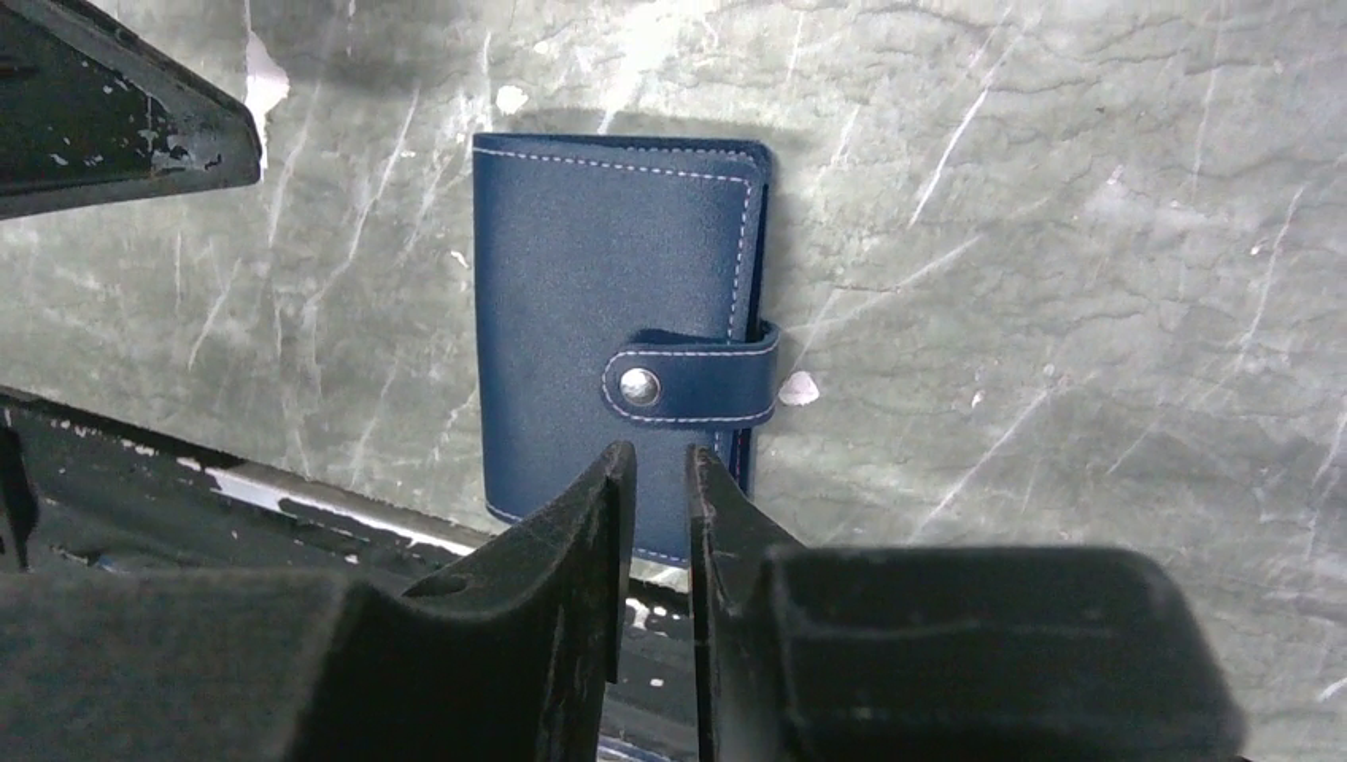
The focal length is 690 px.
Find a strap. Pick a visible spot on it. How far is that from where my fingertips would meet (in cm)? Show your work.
Where the fingertips would meet: at (659, 464), depth ~ 14.9 cm
Strap: at (699, 384), depth ~ 16.3 cm
Ahead = object depth - fingertip depth = 16.3 - 14.9 = 1.4 cm
Right of the fingertips ~ 0.9 cm
Down from the fingertips ~ -1.7 cm
Total distance = sqrt(ahead**2 + right**2 + down**2) = sqrt(1.4**2 + 0.9**2 + (-1.7)**2) = 2.4 cm
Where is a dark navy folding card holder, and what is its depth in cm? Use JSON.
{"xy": [625, 337], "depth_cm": 17.0}
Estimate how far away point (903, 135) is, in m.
0.15
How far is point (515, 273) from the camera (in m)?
0.17
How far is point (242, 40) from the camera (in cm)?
19.6
